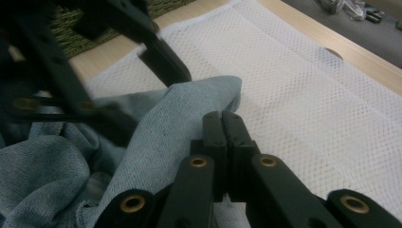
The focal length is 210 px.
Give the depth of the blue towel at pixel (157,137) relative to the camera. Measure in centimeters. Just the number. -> 9.5
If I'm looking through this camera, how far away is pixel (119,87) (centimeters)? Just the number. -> 26.2
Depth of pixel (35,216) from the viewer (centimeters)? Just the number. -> 13.0
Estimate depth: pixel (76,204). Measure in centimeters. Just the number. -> 15.7
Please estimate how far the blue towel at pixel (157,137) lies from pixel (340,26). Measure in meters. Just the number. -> 2.177
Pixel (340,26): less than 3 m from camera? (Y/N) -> Y.
